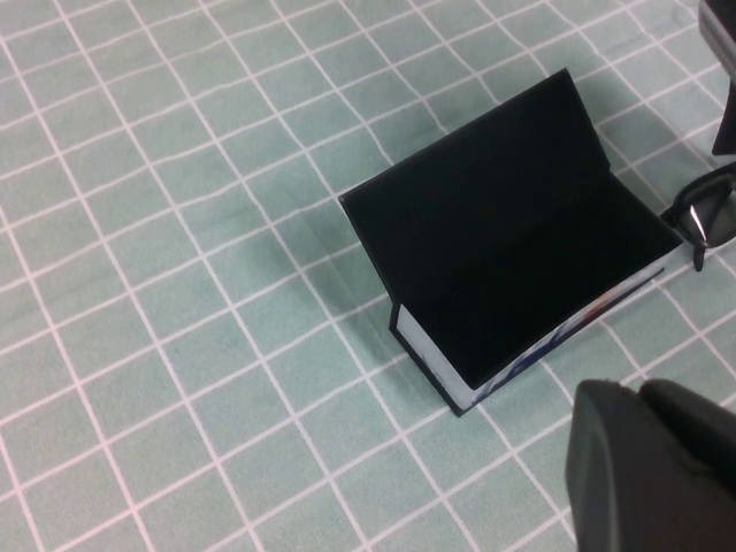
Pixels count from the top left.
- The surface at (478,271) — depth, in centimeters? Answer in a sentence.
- Looking through the camera, the surface at (478,271) is about 40.0 centimeters away.
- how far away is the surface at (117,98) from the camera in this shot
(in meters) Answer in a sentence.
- Seen from the camera, the surface at (117,98) lies at a depth of 0.486 meters.
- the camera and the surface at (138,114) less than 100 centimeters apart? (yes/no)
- Yes
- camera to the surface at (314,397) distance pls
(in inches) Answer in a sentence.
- The camera is separated from the surface at (314,397) by 15.6 inches.
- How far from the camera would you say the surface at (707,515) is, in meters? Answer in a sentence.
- The surface at (707,515) sits 0.042 meters from the camera.
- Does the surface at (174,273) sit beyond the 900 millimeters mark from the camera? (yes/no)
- No
